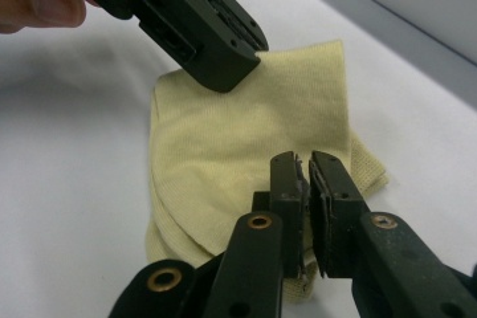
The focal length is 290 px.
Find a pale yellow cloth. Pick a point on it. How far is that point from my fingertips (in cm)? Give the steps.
Where the fingertips would meet: at (300, 181), depth ≈ 11.2 cm
Pale yellow cloth: at (220, 133), depth ≈ 10.8 cm
Ahead = object depth - fingertip depth = 10.8 - 11.2 = -0.4 cm
Right of the fingertips ≈ -3.0 cm
Down from the fingertips ≈ -1.8 cm
Straight-line distance = √(ahead² + right² + down²) = √((-0.4)² + (-3.0)² + (-1.8)²) = 3.5 cm
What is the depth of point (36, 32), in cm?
19.7
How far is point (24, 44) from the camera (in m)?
0.192
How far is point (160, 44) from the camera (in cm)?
9.1
